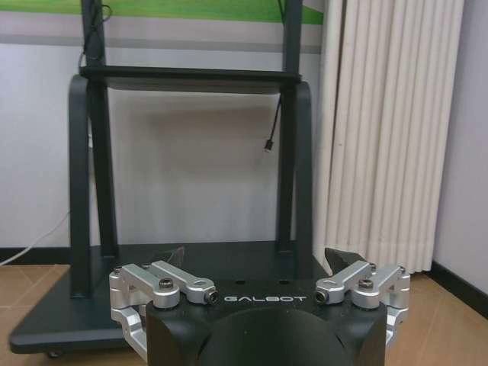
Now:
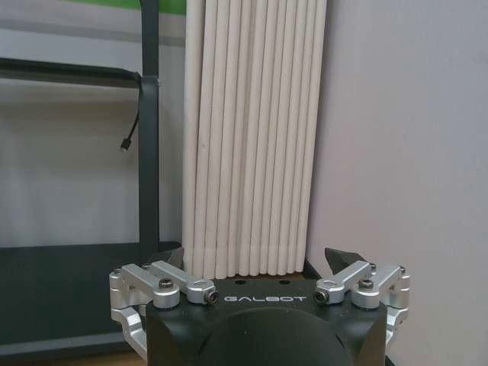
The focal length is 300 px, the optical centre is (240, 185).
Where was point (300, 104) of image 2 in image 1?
[434, 101]
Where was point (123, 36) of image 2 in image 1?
[257, 47]
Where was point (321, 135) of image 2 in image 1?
[453, 132]
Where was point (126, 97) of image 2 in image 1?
[257, 103]
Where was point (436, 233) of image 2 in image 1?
out of view
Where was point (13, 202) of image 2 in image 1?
[154, 201]
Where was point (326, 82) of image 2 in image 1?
[460, 78]
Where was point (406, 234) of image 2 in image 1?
out of view
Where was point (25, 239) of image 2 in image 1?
[162, 235]
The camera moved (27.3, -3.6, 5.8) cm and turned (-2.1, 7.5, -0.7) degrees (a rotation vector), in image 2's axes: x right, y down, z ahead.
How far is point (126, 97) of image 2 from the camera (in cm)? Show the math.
Match in image 1: (257, 103)
Lens distortion: small
With the camera's turn undone = (257, 103) rotated by (2.1, -7.5, 0.7) degrees = (219, 91)
Shift in x = 219 − 126 = 93 px
Pixels from centre = 219 − 240 = -21 px
Depth = (focal length × move right − pixels from centre × move ahead) / shift = (300 × 27.3 − (-21) × 5.8) / 93 = (8190 − (-121.8)) / 93 = 8311.8 / 93 = 89.4 cm
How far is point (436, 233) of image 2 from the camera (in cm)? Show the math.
Match in image 1: out of view, so can't triangulate
Depth by eye ≈ 50.8 cm
